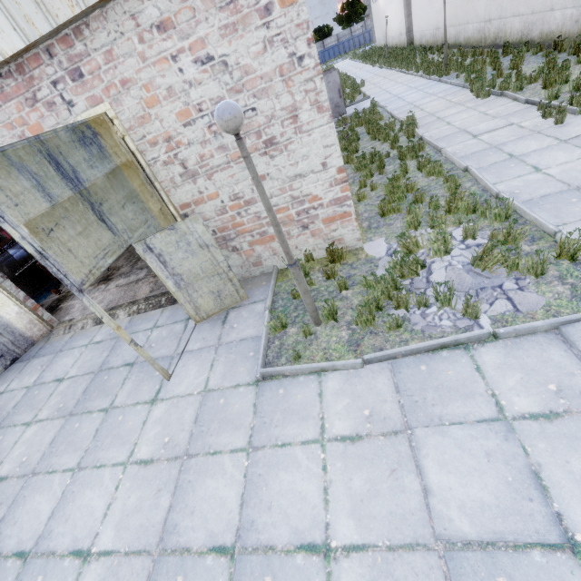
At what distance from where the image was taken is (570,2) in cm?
1102

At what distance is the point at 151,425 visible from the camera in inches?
185

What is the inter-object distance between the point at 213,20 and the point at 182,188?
2.63 meters

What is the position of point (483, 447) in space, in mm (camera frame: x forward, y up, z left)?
(2932, -1580, -1947)

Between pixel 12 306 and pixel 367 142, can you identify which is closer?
pixel 12 306

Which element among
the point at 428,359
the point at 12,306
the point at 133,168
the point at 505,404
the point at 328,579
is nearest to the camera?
the point at 328,579

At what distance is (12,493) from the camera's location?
4.64m

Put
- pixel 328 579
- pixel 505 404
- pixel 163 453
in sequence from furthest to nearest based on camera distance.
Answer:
1. pixel 163 453
2. pixel 505 404
3. pixel 328 579

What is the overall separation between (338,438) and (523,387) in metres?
2.16

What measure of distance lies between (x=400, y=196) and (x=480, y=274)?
3.31 metres

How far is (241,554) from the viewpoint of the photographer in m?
3.00

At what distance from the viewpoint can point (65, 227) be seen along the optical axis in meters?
3.93

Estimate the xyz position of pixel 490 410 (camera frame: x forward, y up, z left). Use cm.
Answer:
(318, -132, -219)

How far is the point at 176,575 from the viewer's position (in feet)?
10.0

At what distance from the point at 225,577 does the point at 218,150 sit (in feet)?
19.4

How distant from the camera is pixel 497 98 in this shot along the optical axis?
10258mm

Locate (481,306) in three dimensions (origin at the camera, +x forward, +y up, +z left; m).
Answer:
(4.17, -0.23, -2.74)

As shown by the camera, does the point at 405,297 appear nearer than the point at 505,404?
No

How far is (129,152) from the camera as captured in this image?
5.25 meters

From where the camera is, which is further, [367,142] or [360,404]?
[367,142]

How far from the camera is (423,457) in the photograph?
3061 mm

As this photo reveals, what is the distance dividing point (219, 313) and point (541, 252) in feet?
18.6

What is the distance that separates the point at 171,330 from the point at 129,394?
1.54 meters
